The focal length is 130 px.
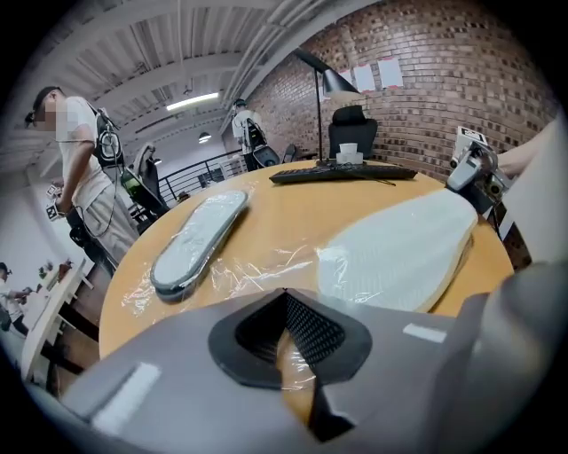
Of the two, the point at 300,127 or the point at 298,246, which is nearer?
the point at 298,246

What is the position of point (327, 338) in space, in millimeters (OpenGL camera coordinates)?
(25, -65, -62)

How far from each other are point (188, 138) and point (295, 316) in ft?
20.99

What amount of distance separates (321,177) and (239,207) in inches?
9.72

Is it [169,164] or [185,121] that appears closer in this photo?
[185,121]

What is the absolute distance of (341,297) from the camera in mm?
107

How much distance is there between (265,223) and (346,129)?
4.569 ft

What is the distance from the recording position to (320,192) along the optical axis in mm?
306

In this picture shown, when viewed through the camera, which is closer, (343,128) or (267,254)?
(267,254)

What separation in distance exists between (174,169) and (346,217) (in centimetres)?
606.0

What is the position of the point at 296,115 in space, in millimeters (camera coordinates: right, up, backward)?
(221, 1924, -1939)

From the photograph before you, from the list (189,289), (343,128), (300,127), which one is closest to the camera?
(189,289)

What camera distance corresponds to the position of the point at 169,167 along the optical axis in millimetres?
3862

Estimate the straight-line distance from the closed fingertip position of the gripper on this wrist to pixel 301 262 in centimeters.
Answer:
4.4

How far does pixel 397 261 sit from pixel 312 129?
7.673ft

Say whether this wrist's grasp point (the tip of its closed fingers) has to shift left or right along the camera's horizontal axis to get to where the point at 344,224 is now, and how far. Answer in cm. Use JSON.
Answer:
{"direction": "right", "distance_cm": 8.4}

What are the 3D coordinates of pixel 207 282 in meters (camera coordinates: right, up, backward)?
(-0.095, -0.070, -0.145)

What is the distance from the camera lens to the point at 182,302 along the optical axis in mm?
122

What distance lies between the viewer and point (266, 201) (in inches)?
12.58

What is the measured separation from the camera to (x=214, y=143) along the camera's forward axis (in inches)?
178.60

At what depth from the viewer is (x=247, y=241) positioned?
202mm

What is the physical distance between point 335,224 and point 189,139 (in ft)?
20.74

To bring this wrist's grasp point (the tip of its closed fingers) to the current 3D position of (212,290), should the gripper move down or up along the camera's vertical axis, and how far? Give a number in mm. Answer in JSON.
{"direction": "down", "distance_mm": 21}

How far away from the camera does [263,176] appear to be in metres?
0.58

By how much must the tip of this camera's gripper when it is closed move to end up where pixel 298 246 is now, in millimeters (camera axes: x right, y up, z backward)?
(11, 26, -63)

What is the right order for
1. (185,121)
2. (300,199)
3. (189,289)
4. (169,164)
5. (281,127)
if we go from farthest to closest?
(169,164)
(185,121)
(281,127)
(300,199)
(189,289)

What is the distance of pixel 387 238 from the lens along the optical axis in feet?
0.49
